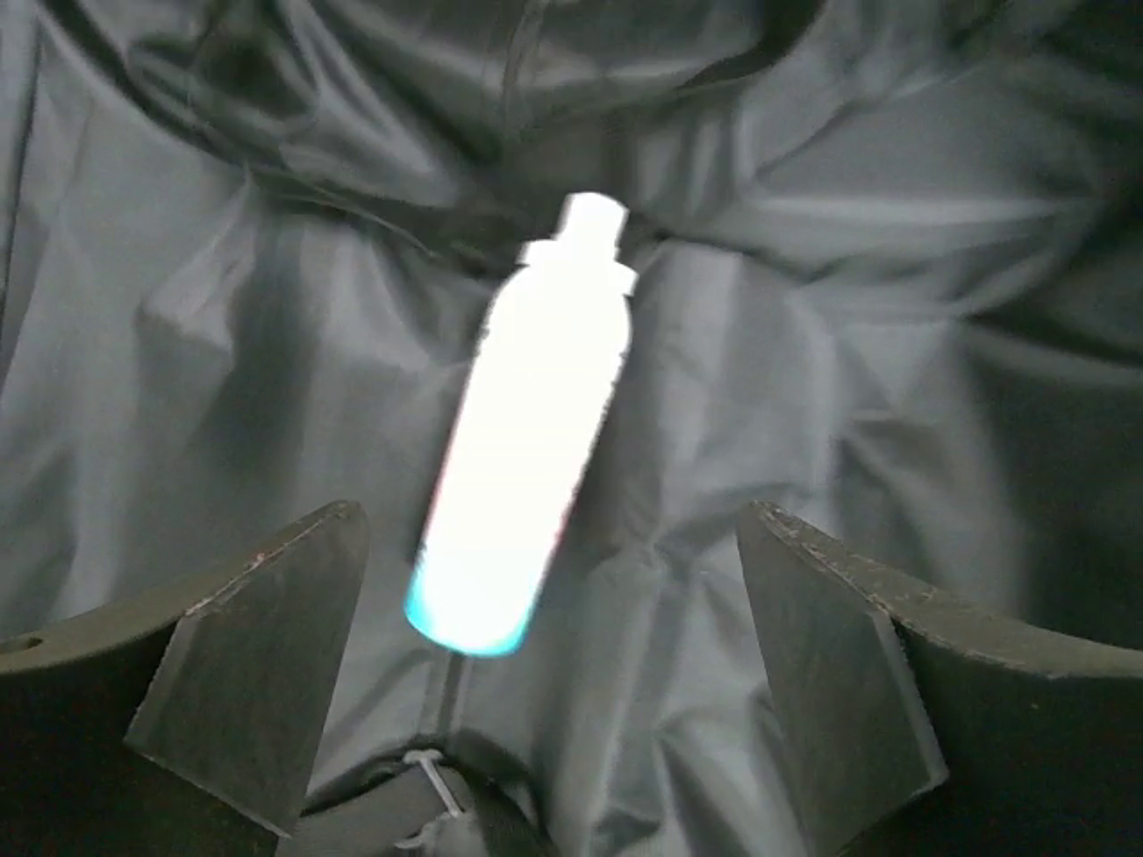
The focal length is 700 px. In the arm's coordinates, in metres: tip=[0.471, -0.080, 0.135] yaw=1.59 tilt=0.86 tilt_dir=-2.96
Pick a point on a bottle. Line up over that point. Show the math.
Bottle: pixel (474, 543)
Going straight down, the gripper lands at: (613, 470)
Gap right in the image ≈ -0.044 m
Gap up in the image ≈ -0.022 m
Image right, in the arm's axes = (cos(yaw), sin(yaw)) = (cos(1.59), sin(1.59)) = (-0.019, 1.000)
Image up, in the arm's axes = (-sin(yaw), cos(yaw)) = (-1.000, -0.019)
Move = gap right × image right + gap up × image up = -0.044 × (-0.019, 1.000) + (-0.022) × (-1.000, -0.019) = (0.023, -0.044) m
Target = tip + move = (0.471, -0.080) + (0.023, -0.044) = (0.494, -0.124) m
Distance to move = √(0.023² + (-0.044)²) = 0.050 m
Already lined up (within 0.02 m)? 0.050 ≥ 0.02, so no
